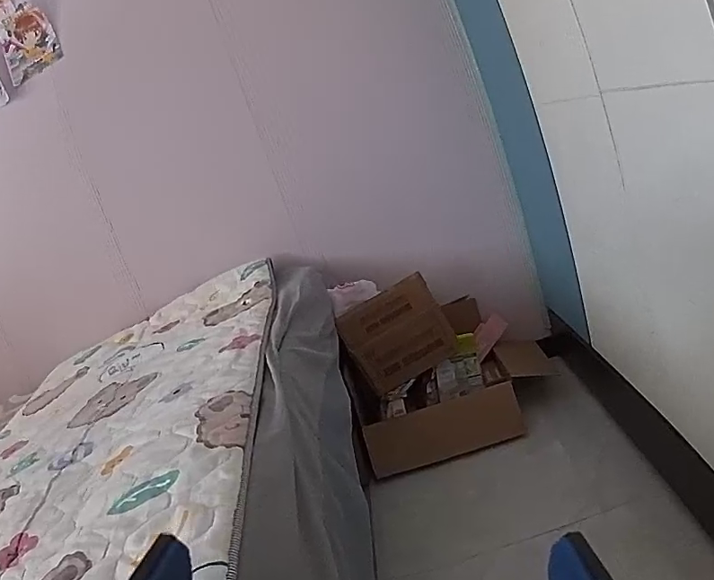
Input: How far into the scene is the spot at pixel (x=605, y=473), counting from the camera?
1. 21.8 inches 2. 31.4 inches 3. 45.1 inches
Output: 3
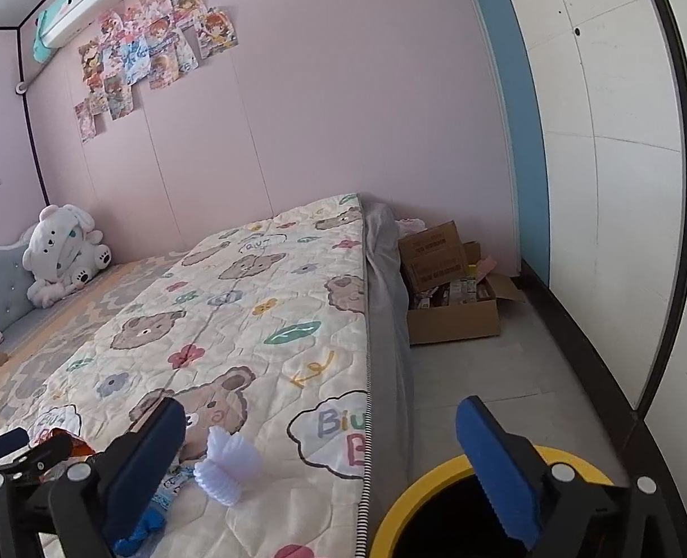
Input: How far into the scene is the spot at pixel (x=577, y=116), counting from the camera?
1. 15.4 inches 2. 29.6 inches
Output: 2
